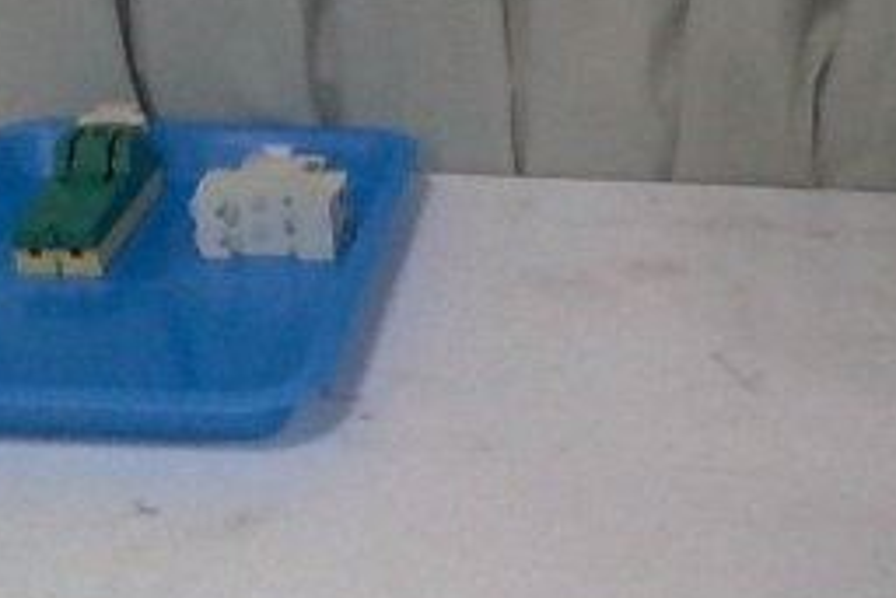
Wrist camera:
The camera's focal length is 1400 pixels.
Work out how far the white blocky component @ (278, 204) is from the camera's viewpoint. Its depth is about 73.3 cm.
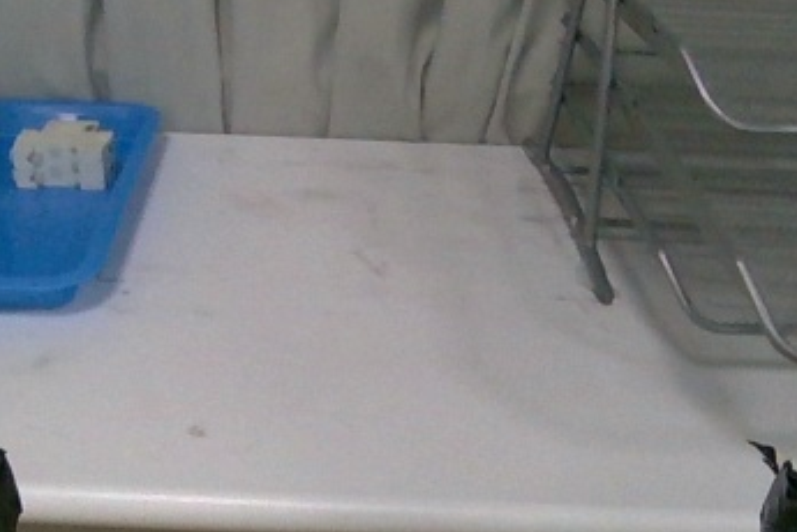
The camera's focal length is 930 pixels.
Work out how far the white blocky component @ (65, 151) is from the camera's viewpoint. Its depth is about 73.3 cm.
